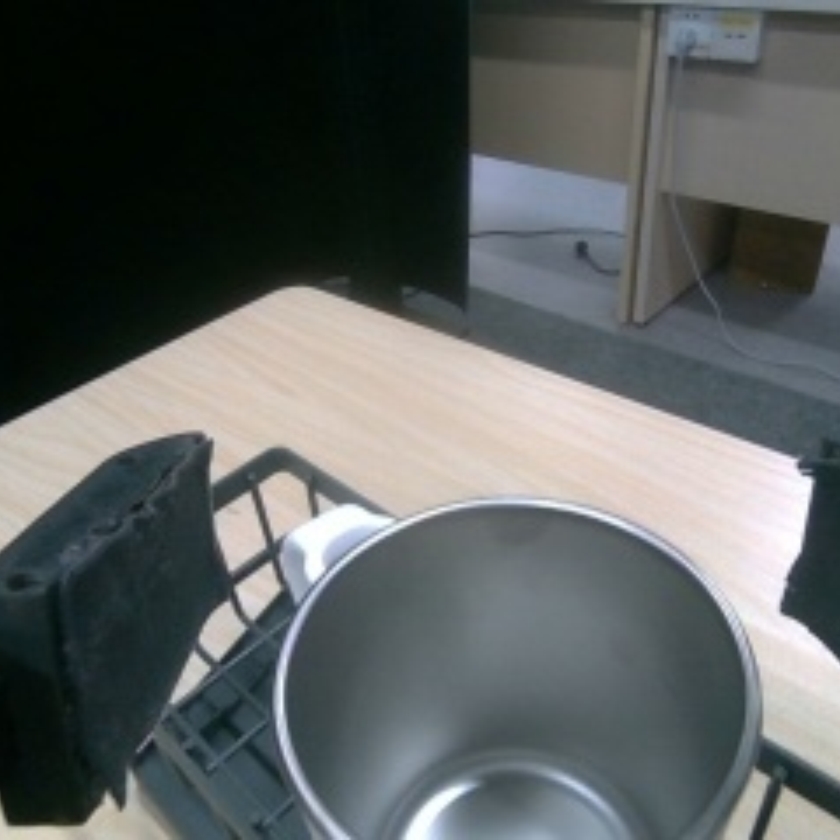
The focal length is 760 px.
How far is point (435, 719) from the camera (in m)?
0.184
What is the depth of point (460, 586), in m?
0.177
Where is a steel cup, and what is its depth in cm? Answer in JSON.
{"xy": [519, 684], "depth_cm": 18.5}
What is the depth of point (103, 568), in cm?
6.7
